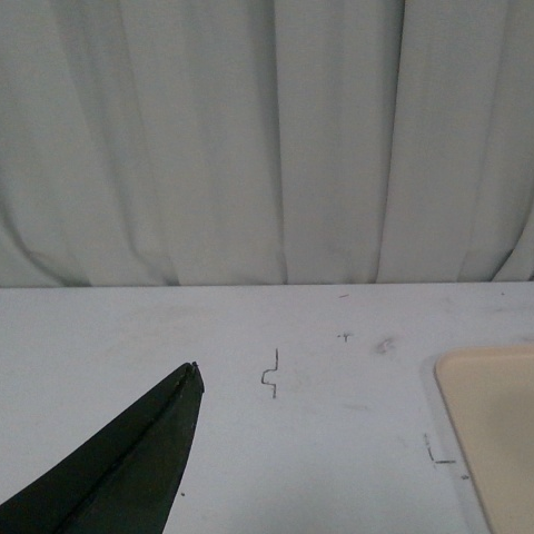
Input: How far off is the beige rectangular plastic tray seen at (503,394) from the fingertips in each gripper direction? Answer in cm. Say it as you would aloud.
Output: Right sixteen centimetres, then down twenty-five centimetres, then forward twenty-four centimetres.
